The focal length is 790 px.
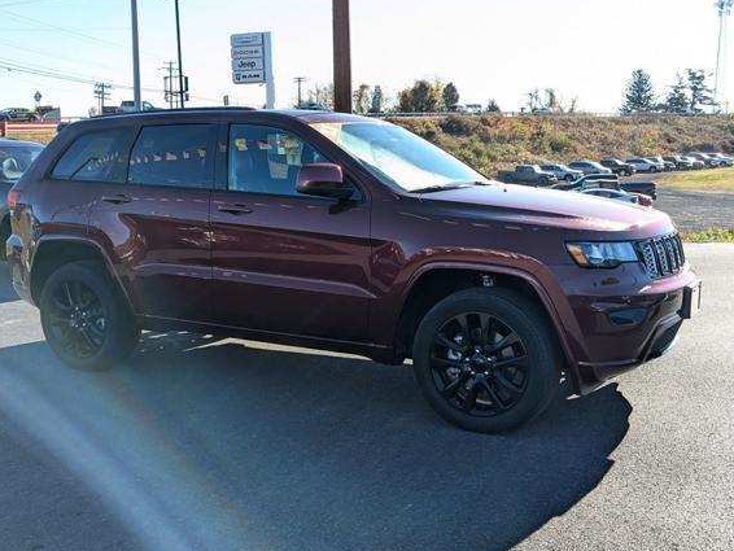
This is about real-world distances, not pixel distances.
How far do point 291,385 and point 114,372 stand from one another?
136 centimetres

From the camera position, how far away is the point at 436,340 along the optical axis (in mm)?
4506

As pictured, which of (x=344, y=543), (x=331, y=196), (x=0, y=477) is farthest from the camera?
(x=331, y=196)

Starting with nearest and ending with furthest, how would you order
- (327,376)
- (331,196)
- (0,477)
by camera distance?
(0,477), (331,196), (327,376)

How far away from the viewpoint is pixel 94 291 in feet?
18.4

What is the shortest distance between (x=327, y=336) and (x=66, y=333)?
2208 millimetres

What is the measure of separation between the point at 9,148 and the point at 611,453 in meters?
9.17

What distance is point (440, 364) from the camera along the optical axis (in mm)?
4517

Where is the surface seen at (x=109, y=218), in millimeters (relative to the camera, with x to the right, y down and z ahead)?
(-1788, -396, 5473)

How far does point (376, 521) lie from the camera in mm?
3454

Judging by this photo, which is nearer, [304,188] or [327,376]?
[304,188]

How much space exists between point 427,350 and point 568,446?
3.08ft

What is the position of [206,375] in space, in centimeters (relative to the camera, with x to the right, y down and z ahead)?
(-116, 72, 569)

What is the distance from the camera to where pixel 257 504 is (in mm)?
3618

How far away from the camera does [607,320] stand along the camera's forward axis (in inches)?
162

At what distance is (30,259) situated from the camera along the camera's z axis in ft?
19.5

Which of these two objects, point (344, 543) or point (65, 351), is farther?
point (65, 351)

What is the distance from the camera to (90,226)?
18.3 ft

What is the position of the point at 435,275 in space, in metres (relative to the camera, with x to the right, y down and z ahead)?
(0.40, 0.00, 4.57)

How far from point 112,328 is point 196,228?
1078 mm

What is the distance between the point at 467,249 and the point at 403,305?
53 centimetres

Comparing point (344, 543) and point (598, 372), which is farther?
point (598, 372)

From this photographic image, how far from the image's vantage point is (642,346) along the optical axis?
4.20 meters
